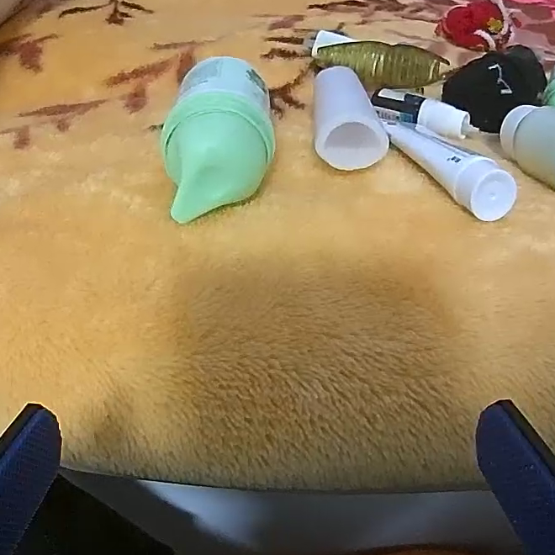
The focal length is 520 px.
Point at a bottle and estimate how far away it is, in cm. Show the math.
Location: (217, 140)
Edges: (160, 144), (273, 131)
Span in the image = √((273 − 160)² + (144 − 131)²) = 114 px
Actual span ≈ 4.6 cm
Distance = focal length × actual span / span in the image = 520 × 4.6 / 114 = 21.0 cm
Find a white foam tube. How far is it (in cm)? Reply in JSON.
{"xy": [348, 133], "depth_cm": 22.0}
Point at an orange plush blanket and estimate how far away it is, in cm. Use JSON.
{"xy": [330, 330], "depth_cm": 17.0}
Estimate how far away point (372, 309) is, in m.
0.174
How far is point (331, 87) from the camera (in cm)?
26.6
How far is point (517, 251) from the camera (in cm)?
18.5
